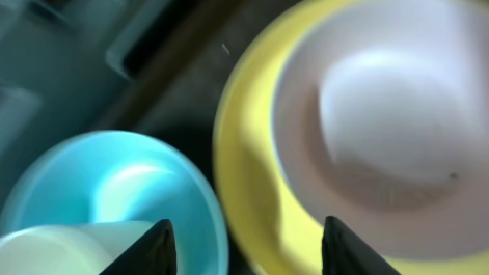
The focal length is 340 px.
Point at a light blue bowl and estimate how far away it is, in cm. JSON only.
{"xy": [112, 176], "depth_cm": 21.0}
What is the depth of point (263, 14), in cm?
21.9
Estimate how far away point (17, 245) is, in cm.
12.9
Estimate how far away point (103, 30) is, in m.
0.182
